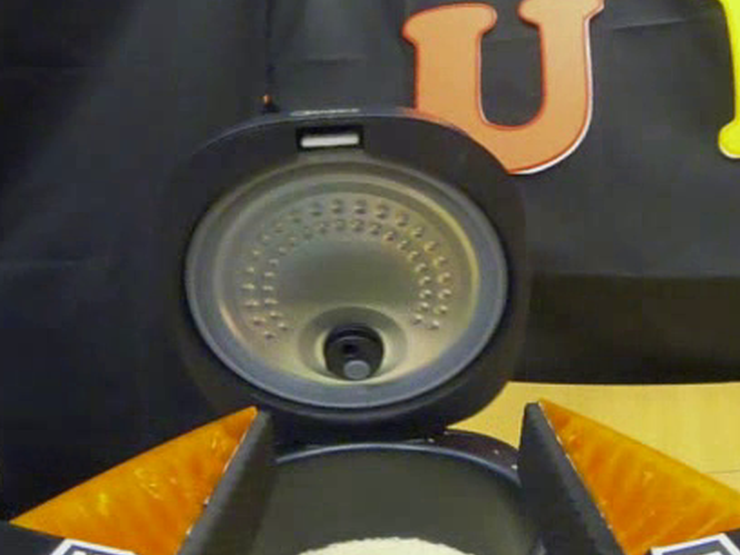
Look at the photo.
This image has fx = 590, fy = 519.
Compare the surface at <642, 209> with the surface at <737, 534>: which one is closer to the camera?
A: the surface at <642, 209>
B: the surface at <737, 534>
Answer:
B
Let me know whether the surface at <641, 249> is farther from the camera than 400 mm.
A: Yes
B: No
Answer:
A
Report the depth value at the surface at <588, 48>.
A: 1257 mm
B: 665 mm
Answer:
B
